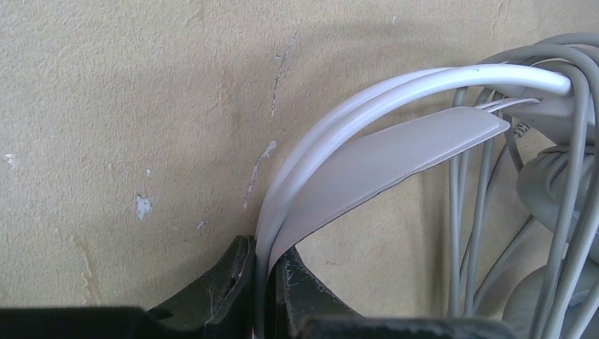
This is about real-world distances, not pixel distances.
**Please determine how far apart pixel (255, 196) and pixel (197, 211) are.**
0.025 m

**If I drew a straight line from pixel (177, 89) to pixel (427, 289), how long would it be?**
0.169 m

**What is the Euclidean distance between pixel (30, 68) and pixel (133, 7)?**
0.039 m

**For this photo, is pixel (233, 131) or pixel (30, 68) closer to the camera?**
pixel (30, 68)

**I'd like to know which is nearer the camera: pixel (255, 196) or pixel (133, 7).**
pixel (133, 7)

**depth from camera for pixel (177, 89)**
0.134 m

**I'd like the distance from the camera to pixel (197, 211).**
0.142 m

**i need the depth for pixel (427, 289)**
0.208 m

